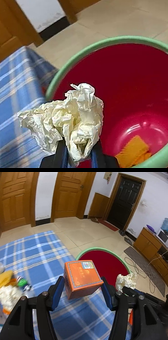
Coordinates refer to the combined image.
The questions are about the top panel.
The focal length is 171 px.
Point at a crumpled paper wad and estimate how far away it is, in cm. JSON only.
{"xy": [68, 119], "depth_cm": 10.7}
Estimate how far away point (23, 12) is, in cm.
147.3
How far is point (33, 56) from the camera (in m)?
0.431
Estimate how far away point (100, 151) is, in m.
0.097
